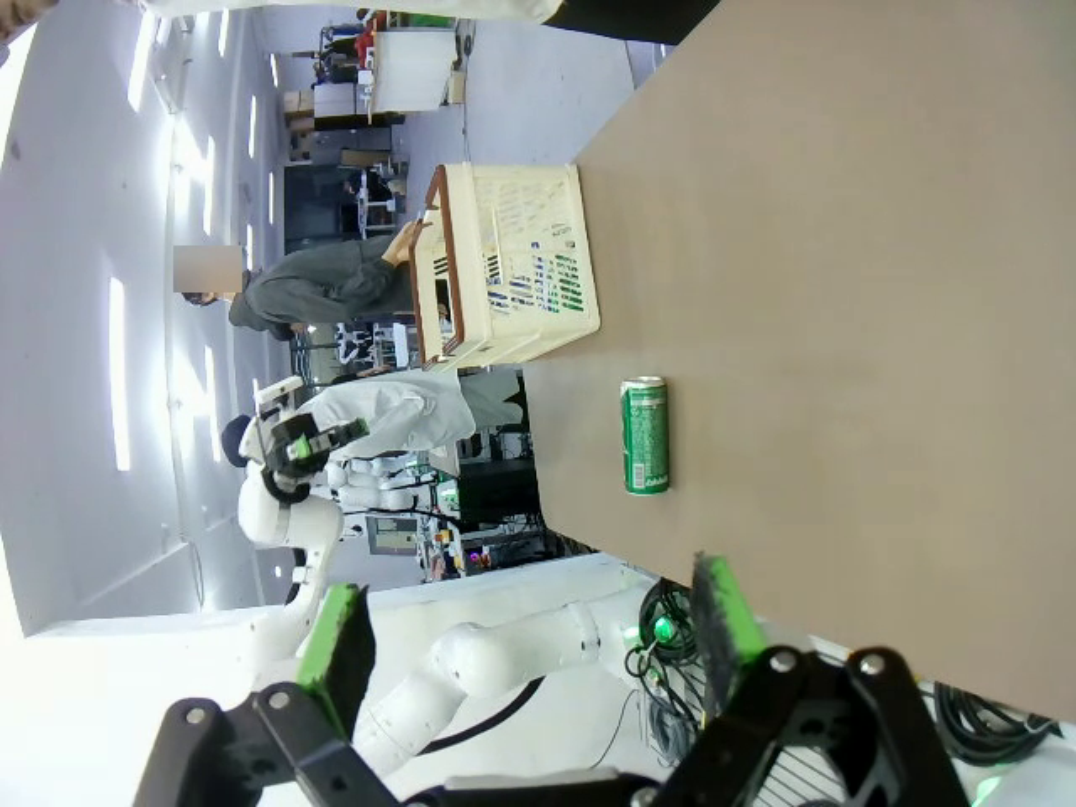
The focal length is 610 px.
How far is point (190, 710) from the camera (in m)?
0.087
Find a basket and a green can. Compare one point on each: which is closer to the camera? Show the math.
Basket: at (498, 244), depth ≈ 78.9 cm
Green can: at (644, 395), depth ≈ 66.3 cm
Comparison: 66.3 < 78.9
Closer: green can
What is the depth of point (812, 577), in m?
0.475
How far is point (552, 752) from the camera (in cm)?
154.4
